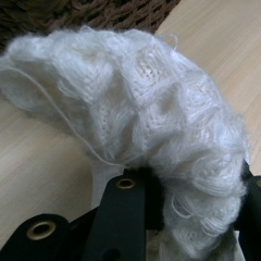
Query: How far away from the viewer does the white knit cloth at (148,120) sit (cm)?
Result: 6.7
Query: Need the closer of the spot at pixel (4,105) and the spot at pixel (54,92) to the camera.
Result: spot at pixel (54,92)
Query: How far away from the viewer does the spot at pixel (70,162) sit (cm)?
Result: 15.0
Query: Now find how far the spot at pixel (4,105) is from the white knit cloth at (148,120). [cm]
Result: 12.9
